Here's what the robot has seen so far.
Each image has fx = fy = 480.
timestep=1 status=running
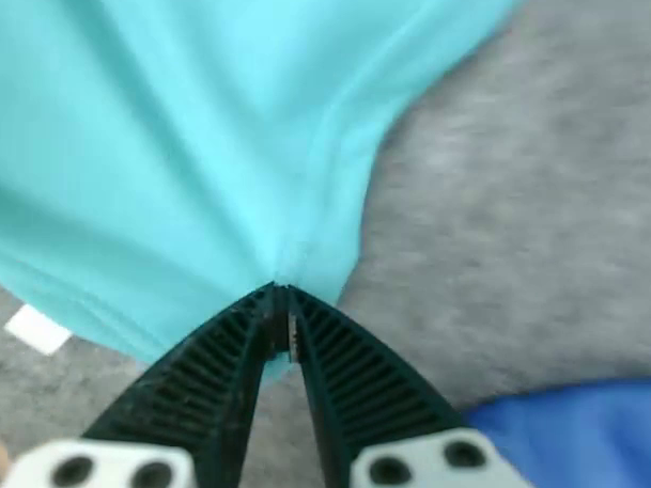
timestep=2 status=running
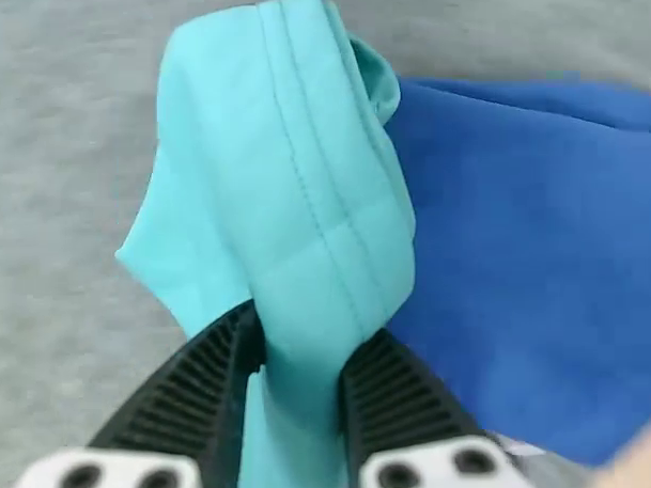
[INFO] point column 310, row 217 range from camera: 0.110 metres
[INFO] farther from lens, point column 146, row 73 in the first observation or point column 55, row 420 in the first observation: Point column 55, row 420 in the first observation
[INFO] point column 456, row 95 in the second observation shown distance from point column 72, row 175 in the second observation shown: 0.198 metres
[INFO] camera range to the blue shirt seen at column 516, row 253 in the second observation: 0.225 metres
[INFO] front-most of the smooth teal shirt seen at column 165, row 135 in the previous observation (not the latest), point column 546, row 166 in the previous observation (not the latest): The smooth teal shirt seen at column 165, row 135 in the previous observation (not the latest)
